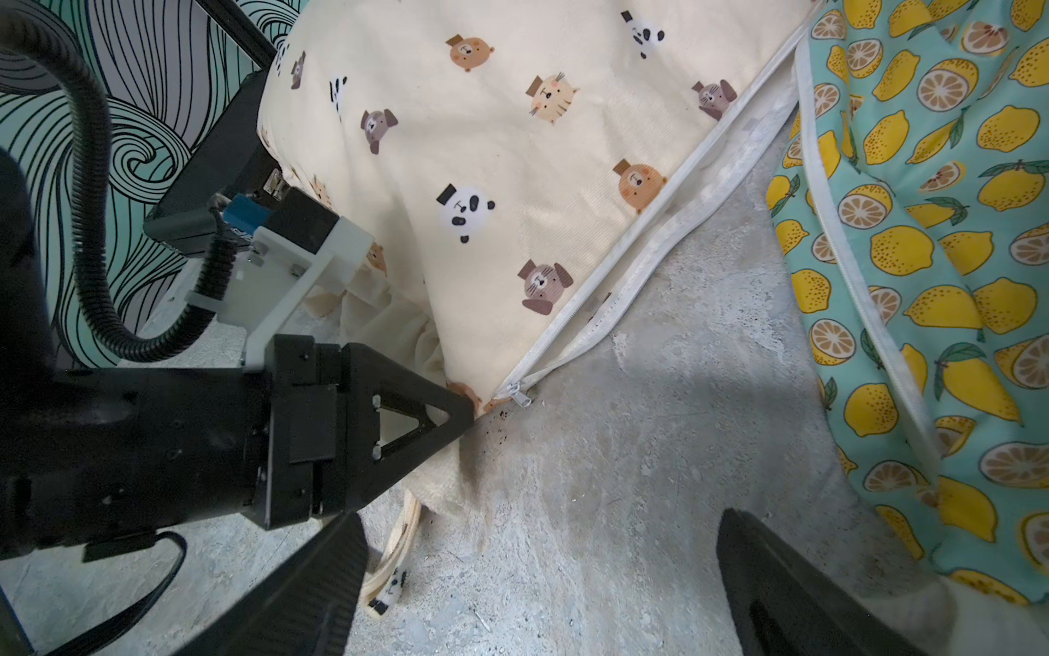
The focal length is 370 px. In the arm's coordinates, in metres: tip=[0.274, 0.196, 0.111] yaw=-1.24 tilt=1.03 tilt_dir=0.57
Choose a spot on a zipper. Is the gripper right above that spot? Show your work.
Zipper: at (653, 250)
Spot straight below the gripper: (610, 546)
Gap right in the picture: about 0.046 m
Gap up in the picture: about 0.159 m
Picture right, in the arm's axes = (cos(yaw), sin(yaw)) = (cos(-1.24), sin(-1.24)) = (0.325, -0.946)
Picture up, in the arm's axes = (-sin(yaw), cos(yaw)) = (0.946, 0.325)
Move = gap right * picture right + gap up * picture up = 0.046 * (0.325, -0.946) + 0.159 * (0.946, 0.325) = (0.165, 0.008) m
Goal = tip + move = (0.274, 0.196) + (0.165, 0.008) = (0.439, 0.204) m
Distance to move = sqrt(0.165^2 + 0.008^2) = 0.165 m
Lined up (within 0.02 m)? 0.165 >= 0.02, so no
